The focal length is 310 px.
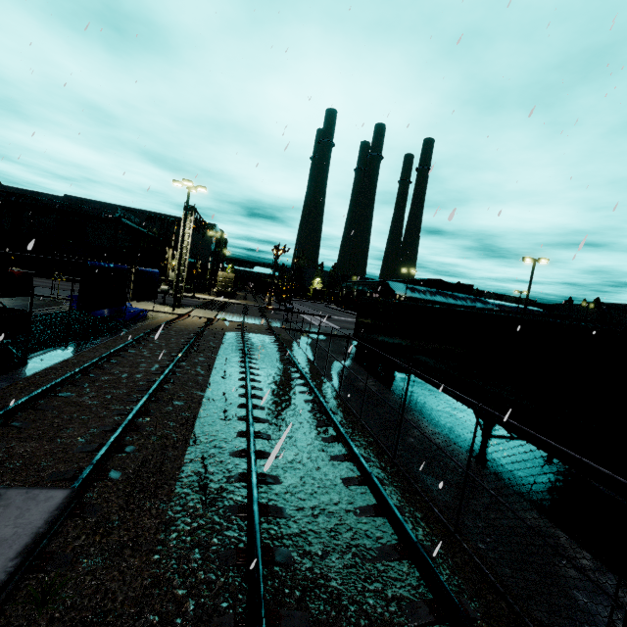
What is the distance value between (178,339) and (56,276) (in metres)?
13.6

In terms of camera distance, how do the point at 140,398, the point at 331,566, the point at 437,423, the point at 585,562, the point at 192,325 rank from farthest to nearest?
the point at 192,325
the point at 437,423
the point at 140,398
the point at 585,562
the point at 331,566

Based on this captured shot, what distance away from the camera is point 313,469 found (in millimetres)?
5836

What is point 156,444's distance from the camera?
5867 millimetres

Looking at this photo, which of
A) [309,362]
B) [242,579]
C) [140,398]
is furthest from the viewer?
[309,362]

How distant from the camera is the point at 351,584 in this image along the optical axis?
3.62 meters

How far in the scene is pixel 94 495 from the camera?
4305mm

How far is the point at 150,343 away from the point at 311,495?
10.8m

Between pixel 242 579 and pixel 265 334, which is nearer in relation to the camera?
pixel 242 579

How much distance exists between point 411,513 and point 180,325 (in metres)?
16.9

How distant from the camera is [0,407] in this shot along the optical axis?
623 cm

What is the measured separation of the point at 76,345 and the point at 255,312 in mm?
25691

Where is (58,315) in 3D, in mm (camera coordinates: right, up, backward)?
(-13241, -127, -16266)

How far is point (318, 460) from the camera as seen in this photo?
6180 millimetres

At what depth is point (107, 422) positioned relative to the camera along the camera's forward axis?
20.6ft

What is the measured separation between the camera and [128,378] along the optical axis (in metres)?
8.87

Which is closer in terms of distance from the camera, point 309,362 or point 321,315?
point 309,362

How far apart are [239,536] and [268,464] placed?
11.5ft

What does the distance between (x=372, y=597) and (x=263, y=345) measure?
1384 cm

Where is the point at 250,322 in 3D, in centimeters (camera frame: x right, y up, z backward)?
(-512, -75, -2541)

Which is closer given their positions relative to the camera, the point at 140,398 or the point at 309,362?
the point at 140,398

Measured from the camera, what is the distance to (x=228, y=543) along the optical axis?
3904 mm

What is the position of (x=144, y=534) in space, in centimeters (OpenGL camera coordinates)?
(-212, -277, -394)
